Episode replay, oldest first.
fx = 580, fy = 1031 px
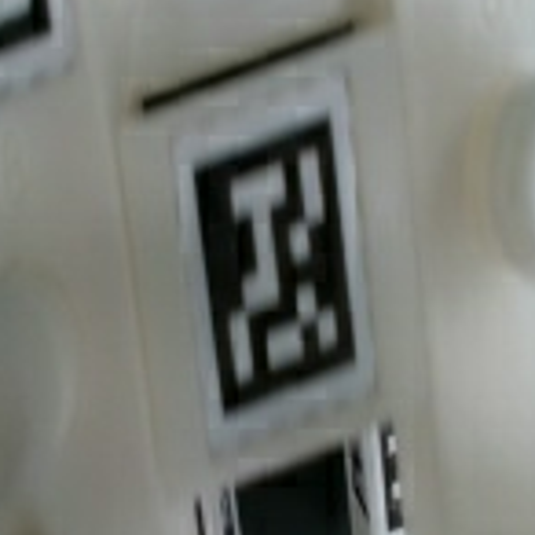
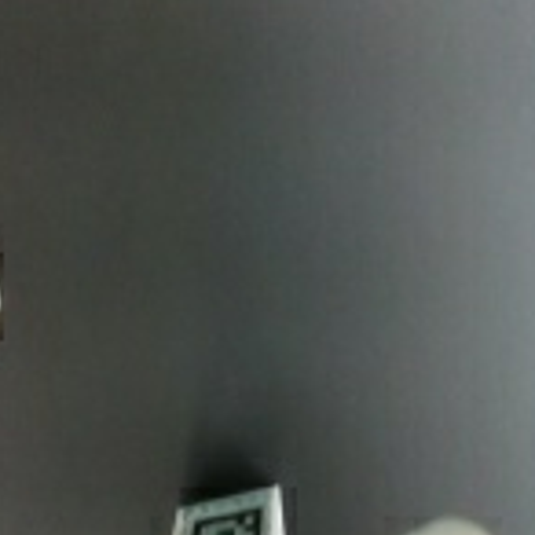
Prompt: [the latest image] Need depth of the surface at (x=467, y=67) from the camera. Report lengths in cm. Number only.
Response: 15

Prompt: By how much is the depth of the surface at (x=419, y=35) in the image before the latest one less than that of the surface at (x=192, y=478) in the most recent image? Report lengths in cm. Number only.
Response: 7

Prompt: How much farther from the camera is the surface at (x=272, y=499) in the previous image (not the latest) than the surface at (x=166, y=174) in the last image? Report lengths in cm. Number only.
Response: 4

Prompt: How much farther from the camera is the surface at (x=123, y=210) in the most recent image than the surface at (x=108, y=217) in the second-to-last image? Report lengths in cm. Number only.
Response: 6

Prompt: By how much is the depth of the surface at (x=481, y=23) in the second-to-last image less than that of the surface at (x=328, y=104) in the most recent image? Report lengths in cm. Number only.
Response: 6

